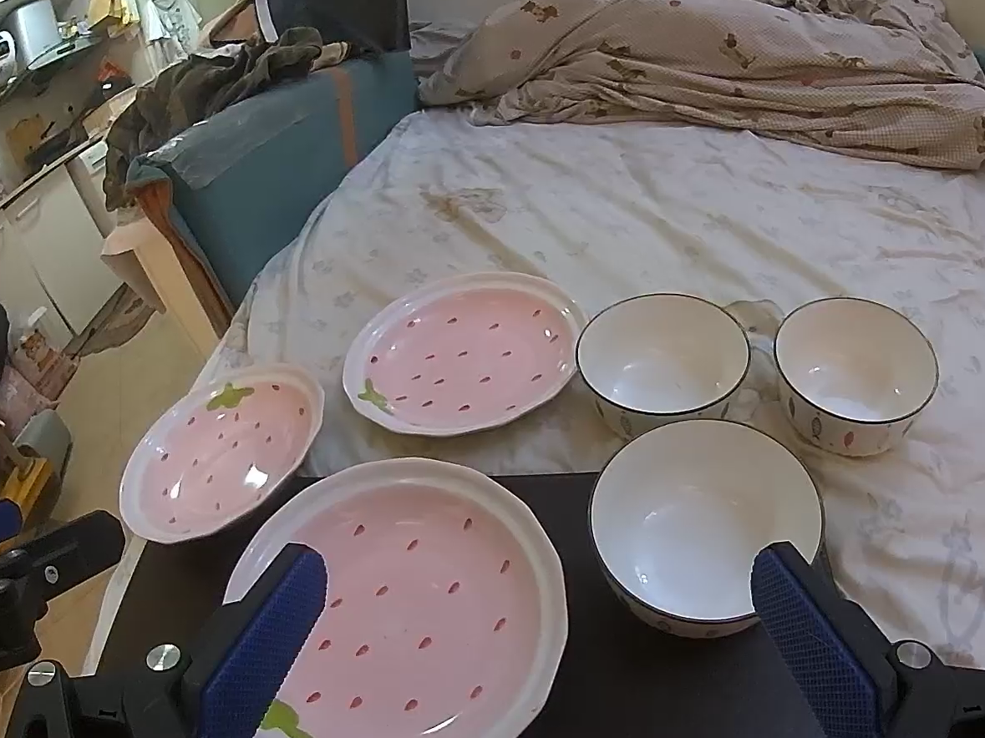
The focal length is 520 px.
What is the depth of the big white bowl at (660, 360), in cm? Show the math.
Physical size ~ 11.4 cm
Opposite edges: (582, 378), (747, 341)
Size in pixels = sqrt((747 - 582)**2 + (378 - 341)**2) = 169 px
Depth = focal length * physical size / size in pixels = 520 * 11.4 / 169 = 35.1 cm
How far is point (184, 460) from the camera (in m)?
0.372
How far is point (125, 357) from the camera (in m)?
1.501
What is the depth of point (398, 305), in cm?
45.4
